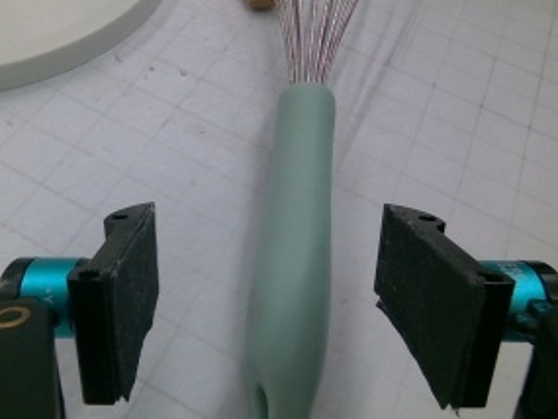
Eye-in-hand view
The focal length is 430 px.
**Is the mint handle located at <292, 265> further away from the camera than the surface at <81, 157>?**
no

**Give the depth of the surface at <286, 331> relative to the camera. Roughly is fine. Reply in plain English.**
The surface at <286, 331> sits 5 inches from the camera.

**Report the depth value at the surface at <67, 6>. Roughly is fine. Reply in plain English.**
The distance from the camera to the surface at <67, 6> is 7 inches.

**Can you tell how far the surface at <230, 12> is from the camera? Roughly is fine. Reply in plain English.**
In camera coordinates, the surface at <230, 12> has a depth of 8 inches.

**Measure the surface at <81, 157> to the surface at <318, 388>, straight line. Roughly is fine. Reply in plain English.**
From the surface at <81, 157> to the surface at <318, 388> it is 5 inches.

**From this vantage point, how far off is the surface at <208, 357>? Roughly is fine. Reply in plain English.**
The surface at <208, 357> sits 5 inches from the camera.

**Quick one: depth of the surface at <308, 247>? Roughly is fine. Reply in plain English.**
From where the picture was taken, the surface at <308, 247> is about 5 inches away.

